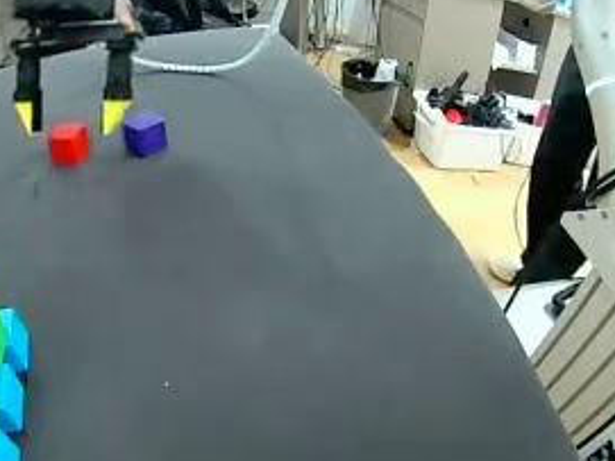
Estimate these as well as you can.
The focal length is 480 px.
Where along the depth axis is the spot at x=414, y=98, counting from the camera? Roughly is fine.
about 196cm

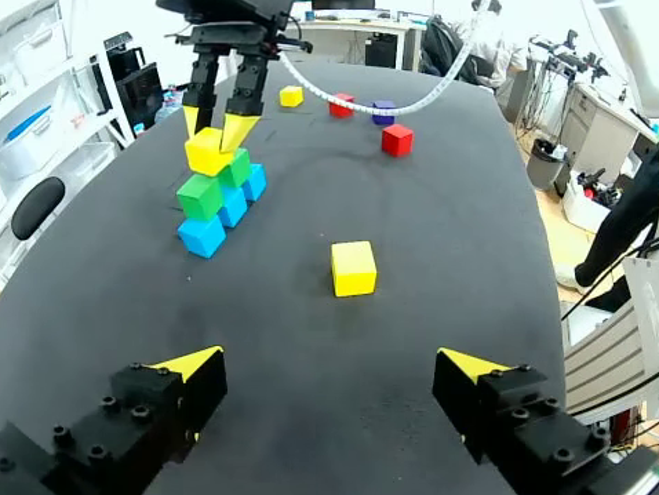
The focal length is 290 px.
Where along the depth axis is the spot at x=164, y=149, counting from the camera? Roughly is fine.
about 41cm

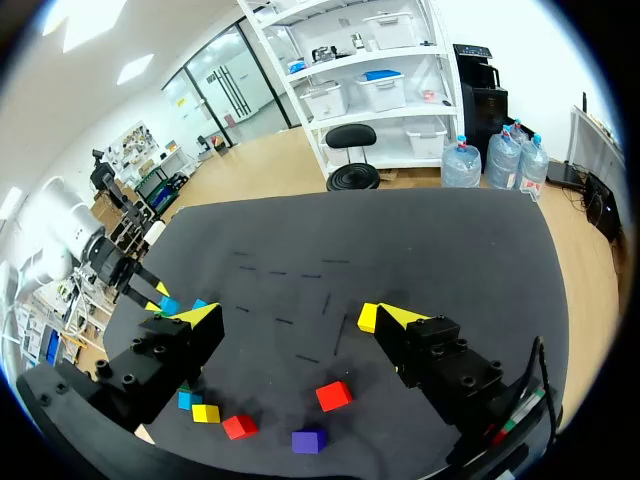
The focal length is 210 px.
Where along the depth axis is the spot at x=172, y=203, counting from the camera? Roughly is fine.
about 360cm

